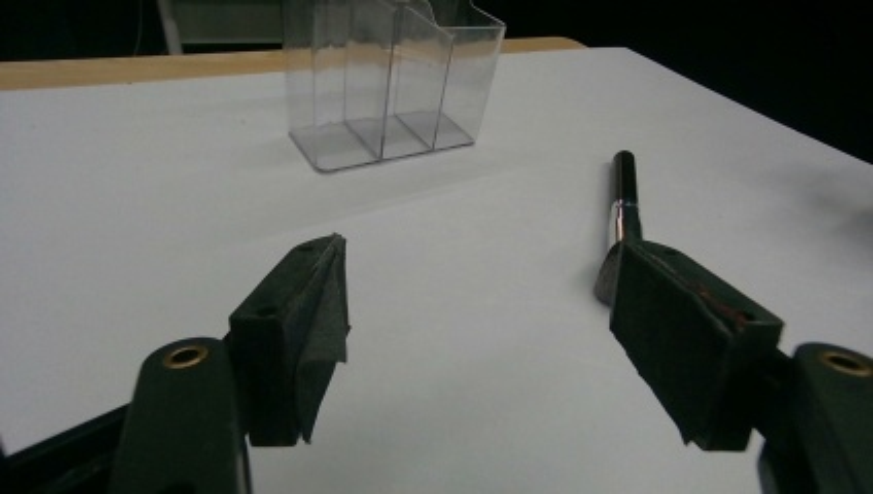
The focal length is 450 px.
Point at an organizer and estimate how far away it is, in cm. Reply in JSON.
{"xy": [392, 58], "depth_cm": 24.6}
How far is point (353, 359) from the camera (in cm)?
18.4
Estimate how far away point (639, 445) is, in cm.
17.8
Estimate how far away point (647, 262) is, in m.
0.087
